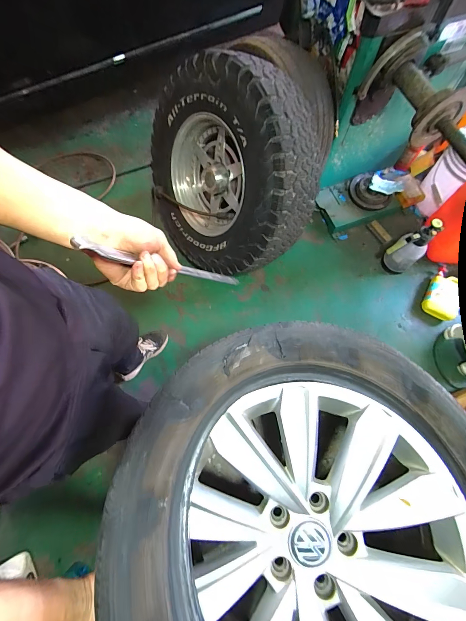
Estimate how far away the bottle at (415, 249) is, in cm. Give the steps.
Opposite edges: (383, 268), (442, 222)
Physical size ≈ 33.1 cm
Apparent size = sqrt((442 - 383)^2 + (268 - 222)^2) = 75 px
Focal length ≈ 290 px
Depth = focal length * physical size / apparent size = 290 * 33.1 / 75 = 128.0 cm
